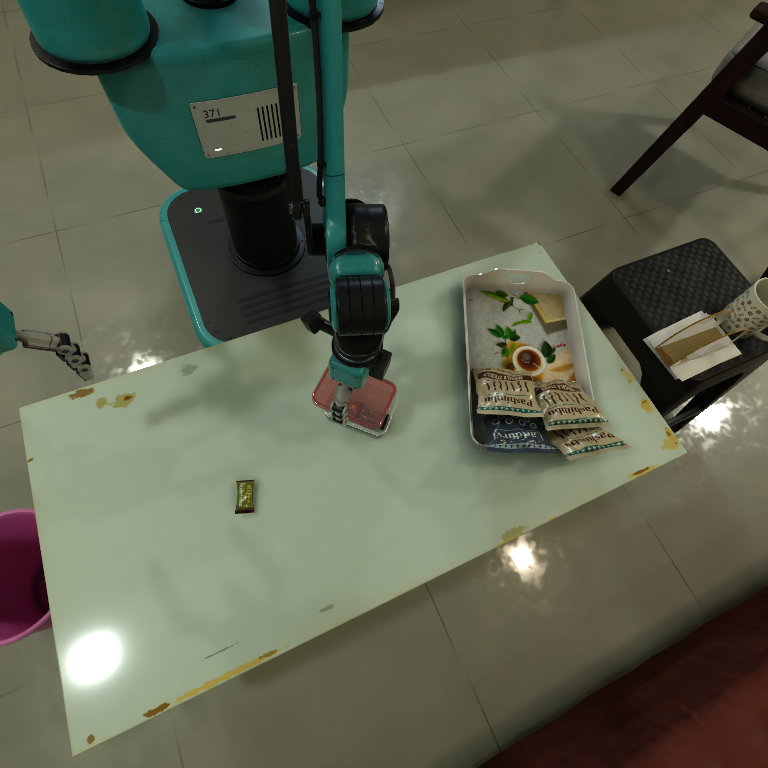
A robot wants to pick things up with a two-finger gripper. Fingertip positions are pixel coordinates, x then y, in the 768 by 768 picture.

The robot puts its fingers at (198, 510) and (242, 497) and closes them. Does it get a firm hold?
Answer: No

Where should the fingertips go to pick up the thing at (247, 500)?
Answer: [[227, 496], [263, 489]]

